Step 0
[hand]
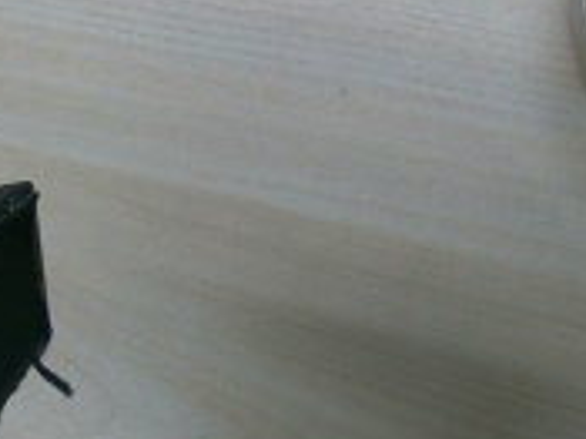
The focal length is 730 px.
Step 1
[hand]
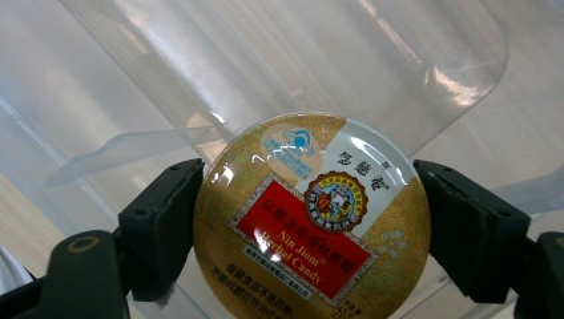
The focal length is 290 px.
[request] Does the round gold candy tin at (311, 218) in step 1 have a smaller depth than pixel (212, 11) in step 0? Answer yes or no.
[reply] yes
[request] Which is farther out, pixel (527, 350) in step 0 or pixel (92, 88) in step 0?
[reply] pixel (92, 88) in step 0
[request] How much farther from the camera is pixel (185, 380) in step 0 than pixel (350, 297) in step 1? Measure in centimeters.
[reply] 7.3 cm
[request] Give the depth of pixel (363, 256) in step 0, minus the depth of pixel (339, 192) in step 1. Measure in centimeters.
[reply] 7.5 cm
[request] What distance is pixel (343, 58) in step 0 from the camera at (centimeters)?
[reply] 15.4 cm
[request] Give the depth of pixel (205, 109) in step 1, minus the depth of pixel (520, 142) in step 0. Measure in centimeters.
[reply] 2.6 cm
